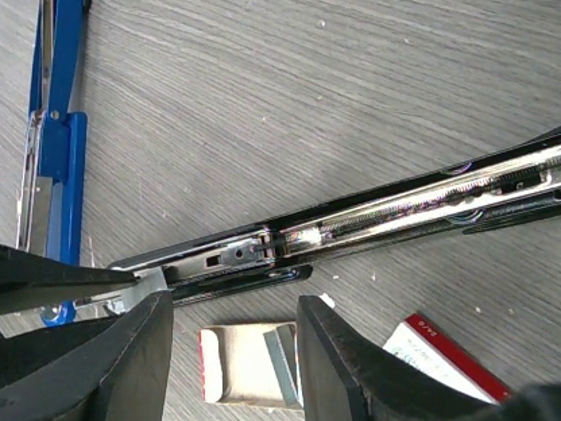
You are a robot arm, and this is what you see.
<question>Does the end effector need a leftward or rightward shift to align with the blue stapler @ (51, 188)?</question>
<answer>Left.</answer>
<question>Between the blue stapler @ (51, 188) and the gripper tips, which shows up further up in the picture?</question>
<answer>The blue stapler @ (51, 188).</answer>
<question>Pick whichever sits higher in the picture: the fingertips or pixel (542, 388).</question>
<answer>The fingertips.</answer>
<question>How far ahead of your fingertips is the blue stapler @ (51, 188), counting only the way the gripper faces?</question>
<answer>175 millimeters.</answer>
